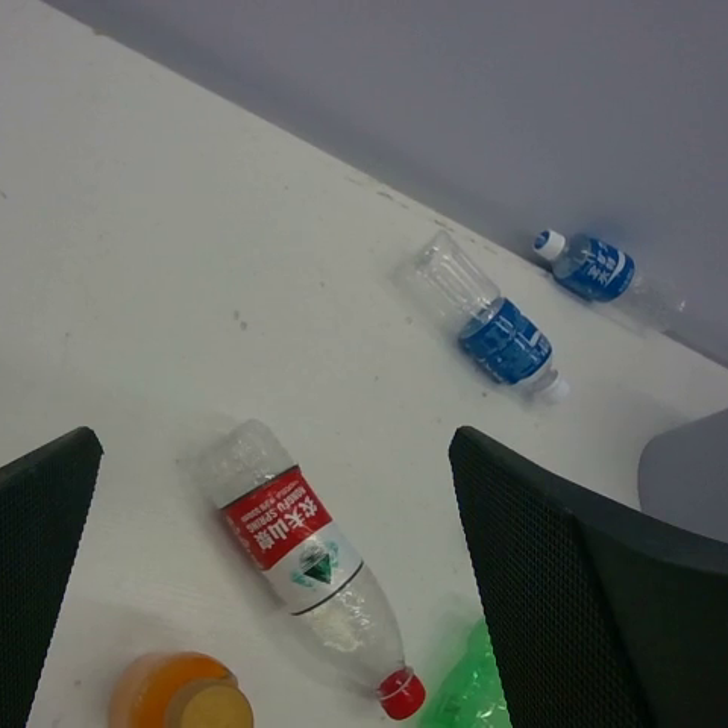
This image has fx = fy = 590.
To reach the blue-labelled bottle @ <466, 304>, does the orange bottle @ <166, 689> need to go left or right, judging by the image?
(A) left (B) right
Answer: B
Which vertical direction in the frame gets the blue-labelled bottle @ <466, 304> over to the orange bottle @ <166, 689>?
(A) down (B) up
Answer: A
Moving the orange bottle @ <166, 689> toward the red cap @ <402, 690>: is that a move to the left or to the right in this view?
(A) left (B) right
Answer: B
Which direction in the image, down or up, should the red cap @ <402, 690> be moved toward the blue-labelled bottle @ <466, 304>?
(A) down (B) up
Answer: B
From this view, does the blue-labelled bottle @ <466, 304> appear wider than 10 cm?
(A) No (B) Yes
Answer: A
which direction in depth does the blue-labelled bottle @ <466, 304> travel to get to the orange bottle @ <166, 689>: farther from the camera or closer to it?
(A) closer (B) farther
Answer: A
